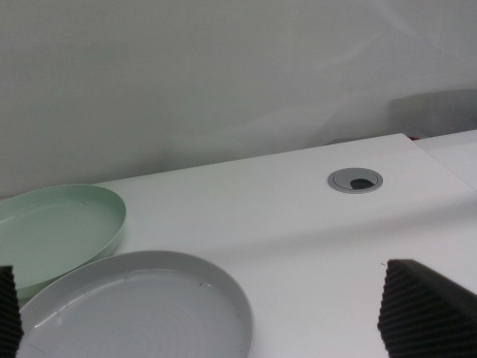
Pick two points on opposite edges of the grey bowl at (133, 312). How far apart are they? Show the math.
Physical size ≈ 17.5 cm
Opposite edges: (27, 304), (248, 304)
Apparent size = 248 − 27 = 221 px
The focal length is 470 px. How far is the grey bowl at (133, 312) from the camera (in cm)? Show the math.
Distance = focal length × physical size / apparent size = 470 × 17.5 / 221 = 37.2 cm
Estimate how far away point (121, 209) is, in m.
0.512
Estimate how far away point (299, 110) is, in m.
0.629
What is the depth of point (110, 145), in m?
0.604
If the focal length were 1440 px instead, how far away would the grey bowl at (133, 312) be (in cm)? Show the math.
Distance = focal length × physical size / apparent size = 1440 × 17.5 / 221 = 114.0 cm
